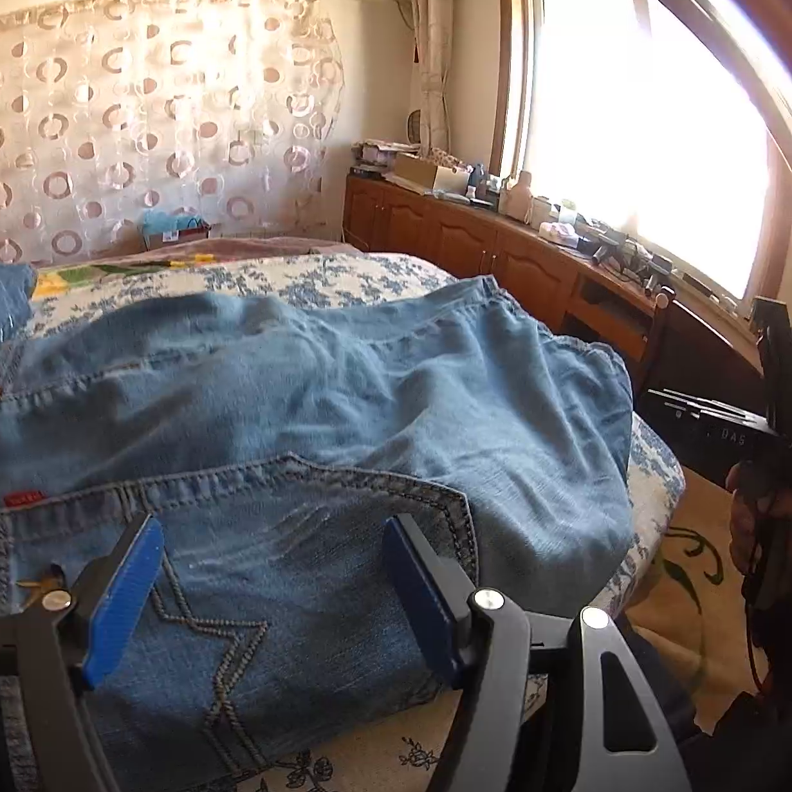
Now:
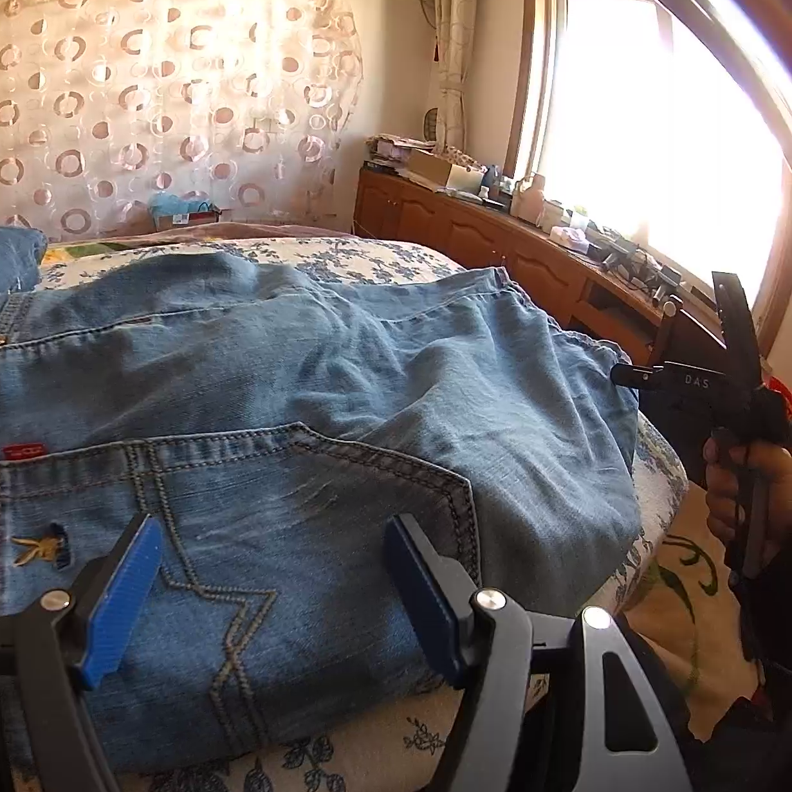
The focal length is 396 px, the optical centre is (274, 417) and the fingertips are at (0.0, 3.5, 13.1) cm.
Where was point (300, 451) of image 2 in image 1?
[291, 480]
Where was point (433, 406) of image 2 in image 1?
[424, 431]
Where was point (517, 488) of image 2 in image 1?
[511, 504]
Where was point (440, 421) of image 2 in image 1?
[431, 445]
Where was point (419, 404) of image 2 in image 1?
[409, 429]
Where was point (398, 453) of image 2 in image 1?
[391, 473]
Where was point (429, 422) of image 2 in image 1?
[421, 446]
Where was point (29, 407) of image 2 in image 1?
[27, 456]
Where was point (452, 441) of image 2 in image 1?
[444, 465]
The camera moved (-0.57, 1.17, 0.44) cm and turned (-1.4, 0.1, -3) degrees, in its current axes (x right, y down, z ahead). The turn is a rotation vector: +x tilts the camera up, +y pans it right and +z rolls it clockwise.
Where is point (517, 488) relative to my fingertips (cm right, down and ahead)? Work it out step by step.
Match in image 1: (511, 504)
Lens distortion: too large to triangulate
Estimated depth ~ 11.5 cm
Right of the camera ~ 8.3 cm
Down from the camera ~ 2.4 cm
Offset = (right, down, depth) - fingertips = (8.3, 2.4, 11.5) - (0.0, 3.5, 13.1) = (8.3, -1.1, -1.6) cm
Between the fingers? no
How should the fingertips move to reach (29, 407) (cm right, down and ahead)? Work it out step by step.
Match in image 1: (27, 456)
Lens distortion: too large to triangulate
Estimated depth ~ 14.1 cm
Right of the camera ~ -10.1 cm
Down from the camera ~ -0.4 cm
Offset = (right, down, depth) - fingertips = (-10.1, -0.4, 14.1) - (0.0, 3.5, 13.1) = (-10.1, -3.9, 1.0) cm
Between the fingers? no
